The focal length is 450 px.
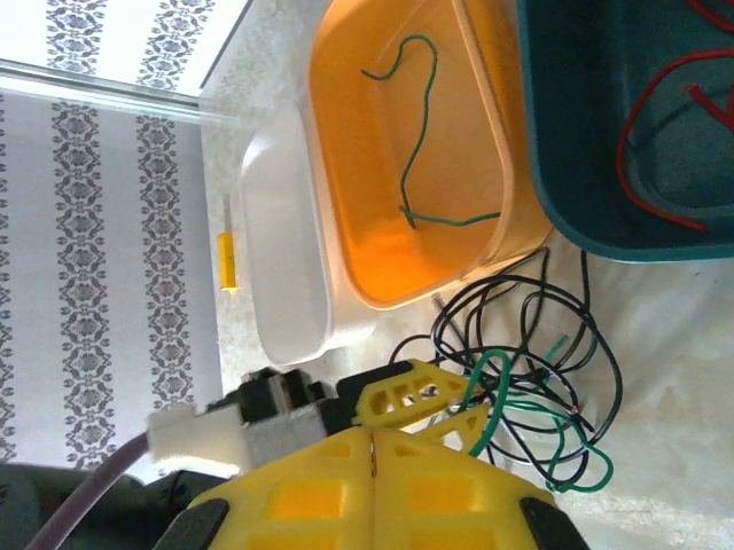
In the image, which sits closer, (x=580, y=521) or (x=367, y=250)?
(x=580, y=521)

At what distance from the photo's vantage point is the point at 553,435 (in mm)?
276

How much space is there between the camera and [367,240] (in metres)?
0.349

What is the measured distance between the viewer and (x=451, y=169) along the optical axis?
1.100 ft

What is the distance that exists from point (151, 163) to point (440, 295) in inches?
28.59

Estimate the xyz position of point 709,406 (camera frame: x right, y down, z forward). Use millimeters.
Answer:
(162, 60, 211)

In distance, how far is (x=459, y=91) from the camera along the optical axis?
326 mm

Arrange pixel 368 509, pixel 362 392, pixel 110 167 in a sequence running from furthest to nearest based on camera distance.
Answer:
pixel 110 167 > pixel 362 392 > pixel 368 509

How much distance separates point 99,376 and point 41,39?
21.29 inches

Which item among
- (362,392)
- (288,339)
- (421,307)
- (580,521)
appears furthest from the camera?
(288,339)

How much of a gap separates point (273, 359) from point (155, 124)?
2.101ft

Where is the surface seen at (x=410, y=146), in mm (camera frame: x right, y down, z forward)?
(35, -110, 370)

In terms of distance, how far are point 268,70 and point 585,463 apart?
0.572m

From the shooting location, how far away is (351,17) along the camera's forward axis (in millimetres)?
349

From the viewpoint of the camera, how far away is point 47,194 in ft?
2.473

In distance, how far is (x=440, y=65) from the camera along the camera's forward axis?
0.339m

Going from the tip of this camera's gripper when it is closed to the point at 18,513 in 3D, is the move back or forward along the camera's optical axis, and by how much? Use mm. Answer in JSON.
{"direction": "forward", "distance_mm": 60}

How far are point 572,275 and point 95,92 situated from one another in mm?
870

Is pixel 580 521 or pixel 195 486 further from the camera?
pixel 580 521

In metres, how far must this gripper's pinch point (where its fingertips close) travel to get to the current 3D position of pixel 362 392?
0.113

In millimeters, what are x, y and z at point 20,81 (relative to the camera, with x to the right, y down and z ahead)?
(-573, -327, 737)

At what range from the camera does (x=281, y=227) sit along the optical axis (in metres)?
0.542

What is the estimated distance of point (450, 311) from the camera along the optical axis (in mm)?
338

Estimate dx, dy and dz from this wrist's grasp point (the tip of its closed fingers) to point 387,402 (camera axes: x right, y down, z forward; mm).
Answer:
(8, 21, 114)

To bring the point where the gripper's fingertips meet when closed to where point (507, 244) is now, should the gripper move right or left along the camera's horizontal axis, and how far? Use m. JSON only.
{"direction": "right", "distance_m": 0.073}

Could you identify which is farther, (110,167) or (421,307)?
(110,167)

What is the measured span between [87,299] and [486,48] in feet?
2.530
